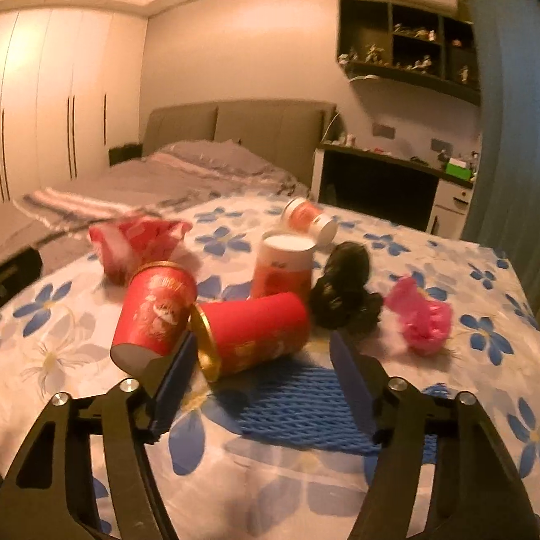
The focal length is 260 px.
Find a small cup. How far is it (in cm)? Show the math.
Location: (301, 216)
Endpoints: (285, 207), (335, 235)
Size in the image = sqrt((335 - 285)^2 + (235 - 207)^2) = 57 px
Actual size ≈ 9.7 cm
Distance = focal length * actual size / size in the image = 260 * 9.7 / 57 = 44.2 cm
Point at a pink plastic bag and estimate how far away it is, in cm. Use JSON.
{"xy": [426, 319], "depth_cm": 20.7}
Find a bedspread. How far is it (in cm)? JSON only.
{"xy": [223, 484], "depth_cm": 11.9}
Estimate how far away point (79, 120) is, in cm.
172.7
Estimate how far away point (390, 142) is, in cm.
154.0
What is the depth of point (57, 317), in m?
0.225
